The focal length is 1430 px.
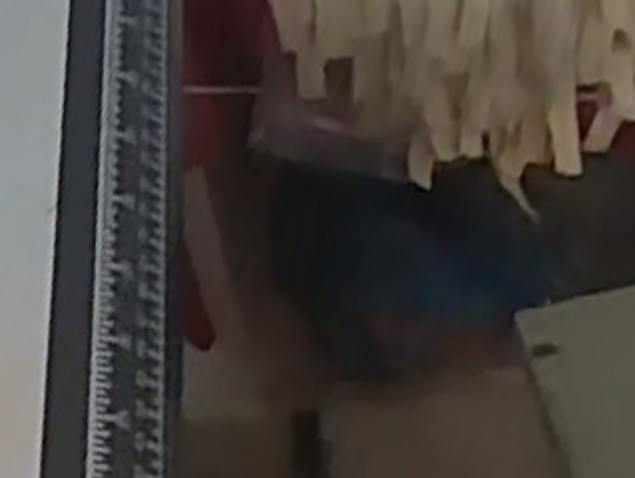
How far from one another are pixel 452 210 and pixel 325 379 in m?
0.184

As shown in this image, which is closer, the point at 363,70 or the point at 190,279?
the point at 363,70

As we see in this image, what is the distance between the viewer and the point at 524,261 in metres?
1.093

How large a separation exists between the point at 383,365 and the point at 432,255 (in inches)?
4.23

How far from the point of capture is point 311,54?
2.586 feet

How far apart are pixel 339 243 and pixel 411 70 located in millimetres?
312

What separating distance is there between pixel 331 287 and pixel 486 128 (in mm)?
322

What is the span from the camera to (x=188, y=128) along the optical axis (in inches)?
37.30

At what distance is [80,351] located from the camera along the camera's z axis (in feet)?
1.385

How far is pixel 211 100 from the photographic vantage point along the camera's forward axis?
909 mm

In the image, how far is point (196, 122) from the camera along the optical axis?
0.942 metres

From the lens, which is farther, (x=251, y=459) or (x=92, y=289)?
(x=251, y=459)

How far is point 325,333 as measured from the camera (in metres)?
1.123

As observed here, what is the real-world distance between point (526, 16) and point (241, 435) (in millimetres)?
507

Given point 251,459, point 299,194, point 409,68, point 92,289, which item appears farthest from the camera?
point 251,459

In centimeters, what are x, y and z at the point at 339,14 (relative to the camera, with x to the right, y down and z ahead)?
(1.2, -12.0, 75.9)

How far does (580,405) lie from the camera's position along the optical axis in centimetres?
73.5

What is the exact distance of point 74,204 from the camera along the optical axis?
0.452 m

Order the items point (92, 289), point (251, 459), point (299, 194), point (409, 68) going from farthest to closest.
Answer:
1. point (251, 459)
2. point (299, 194)
3. point (409, 68)
4. point (92, 289)

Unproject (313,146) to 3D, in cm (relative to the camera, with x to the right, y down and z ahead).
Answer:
(-0.2, -5.6, 85.6)

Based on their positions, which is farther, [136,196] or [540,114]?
[540,114]

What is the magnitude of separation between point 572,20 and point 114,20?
0.293m

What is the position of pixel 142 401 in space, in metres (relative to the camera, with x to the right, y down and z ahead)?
(-0.052, 0.048, 0.427)
